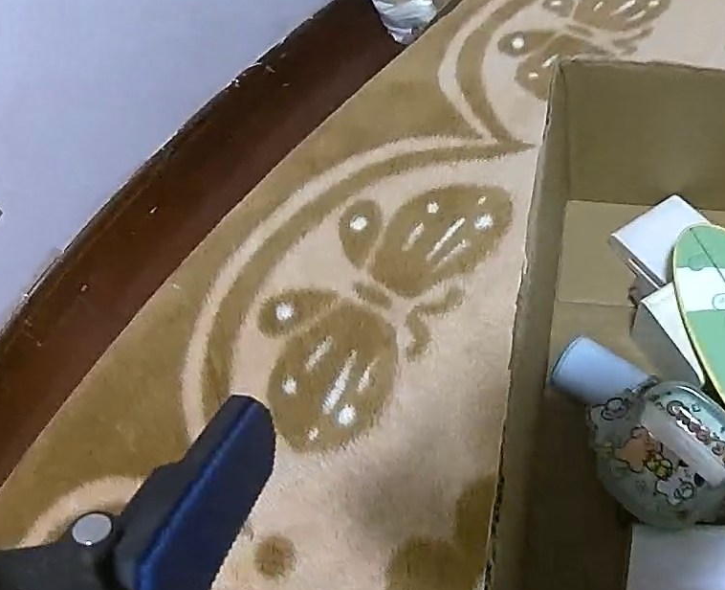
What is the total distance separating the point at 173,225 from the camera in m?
1.211

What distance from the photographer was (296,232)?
409 mm

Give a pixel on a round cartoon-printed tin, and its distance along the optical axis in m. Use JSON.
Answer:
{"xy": [668, 454], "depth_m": 0.201}

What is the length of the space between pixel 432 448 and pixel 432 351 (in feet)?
0.184

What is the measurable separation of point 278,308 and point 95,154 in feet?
2.822

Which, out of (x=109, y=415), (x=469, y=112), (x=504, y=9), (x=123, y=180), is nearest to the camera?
(x=109, y=415)

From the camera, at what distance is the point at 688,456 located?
19.8 centimetres

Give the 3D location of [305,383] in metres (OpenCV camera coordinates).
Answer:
(-0.034, 0.051, 0.343)

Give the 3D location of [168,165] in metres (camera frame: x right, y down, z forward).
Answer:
(-0.409, -0.251, 1.157)

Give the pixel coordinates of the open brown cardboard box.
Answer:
(538, 374)

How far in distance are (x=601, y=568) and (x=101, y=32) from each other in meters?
1.082

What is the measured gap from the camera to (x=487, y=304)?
1.081 ft

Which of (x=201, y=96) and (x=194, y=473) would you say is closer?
(x=194, y=473)

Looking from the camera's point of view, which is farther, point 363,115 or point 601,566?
point 363,115

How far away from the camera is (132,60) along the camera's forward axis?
3.290ft

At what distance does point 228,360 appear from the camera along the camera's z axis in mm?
370

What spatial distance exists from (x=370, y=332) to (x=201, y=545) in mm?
262

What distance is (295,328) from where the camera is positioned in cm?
36.6

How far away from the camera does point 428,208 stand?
0.384m
